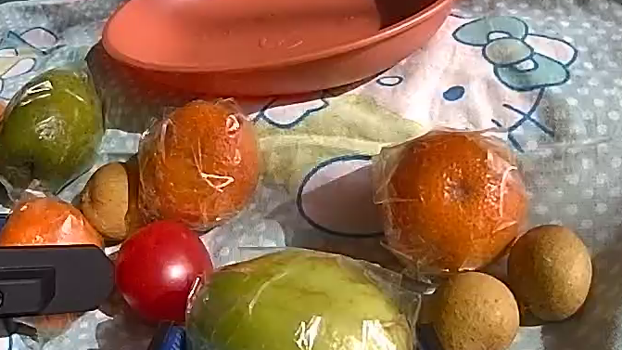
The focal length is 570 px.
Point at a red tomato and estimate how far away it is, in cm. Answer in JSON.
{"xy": [160, 261], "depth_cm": 15.3}
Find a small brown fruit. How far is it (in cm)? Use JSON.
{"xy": [546, 257], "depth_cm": 12.8}
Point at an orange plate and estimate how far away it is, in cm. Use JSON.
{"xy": [279, 14], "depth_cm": 25.5}
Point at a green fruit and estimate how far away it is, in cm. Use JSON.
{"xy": [47, 136], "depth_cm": 18.7}
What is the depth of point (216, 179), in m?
0.165
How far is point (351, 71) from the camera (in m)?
0.175
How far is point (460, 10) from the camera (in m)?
0.208
